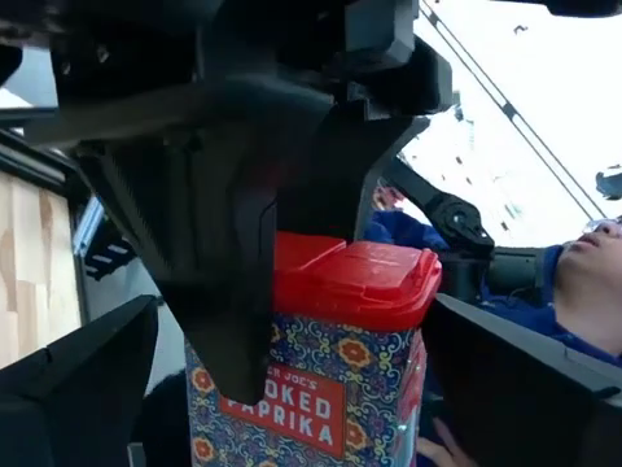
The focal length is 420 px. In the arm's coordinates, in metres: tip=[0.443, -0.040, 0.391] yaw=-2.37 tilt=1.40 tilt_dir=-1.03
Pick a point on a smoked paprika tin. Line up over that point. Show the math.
Smoked paprika tin: pixel (331, 357)
Spot straight below the gripper: (288, 310)
Offset right in the image ~ 0.007 m
Offset up in the image ~ -0.014 m
Image right, in the arm's axes = (cos(yaw), sin(yaw)) = (cos(-2.37), sin(-2.37)) = (-0.717, -0.697)
Image up, in the arm's axes = (-sin(yaw), cos(yaw)) = (0.697, -0.717)
Move = offset right * image right + offset up * image up = 0.007 * (-0.717, -0.697) + (-0.014) * (0.697, -0.717) = (-0.015, 0.005) m
Goal = tip + move = (0.443, -0.040) + (-0.015, 0.005) = (0.428, -0.035) m
Distance to move = sqrt((-0.015)**2 + 0.005**2) = 0.016 m
Already lined up (within 0.02 m)? 0.016 < 0.02, so yes
